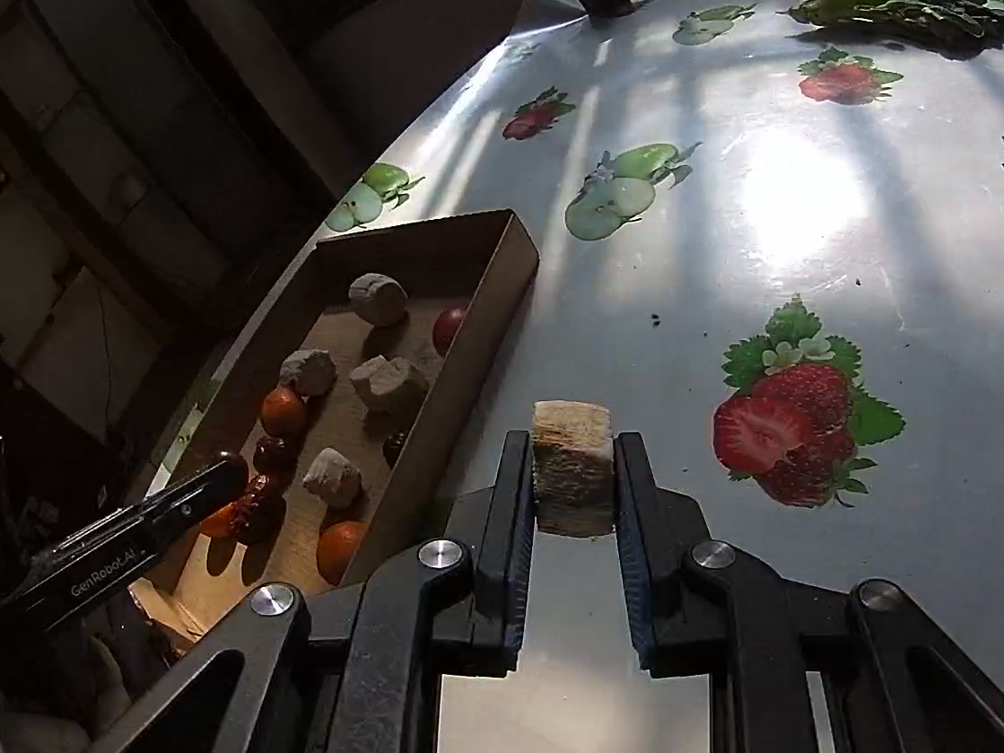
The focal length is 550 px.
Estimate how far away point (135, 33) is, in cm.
128.8
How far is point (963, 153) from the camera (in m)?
0.233
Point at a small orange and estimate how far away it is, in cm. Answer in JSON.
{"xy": [337, 545], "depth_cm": 20.8}
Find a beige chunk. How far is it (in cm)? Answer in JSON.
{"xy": [571, 435], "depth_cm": 10.8}
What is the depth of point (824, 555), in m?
0.154
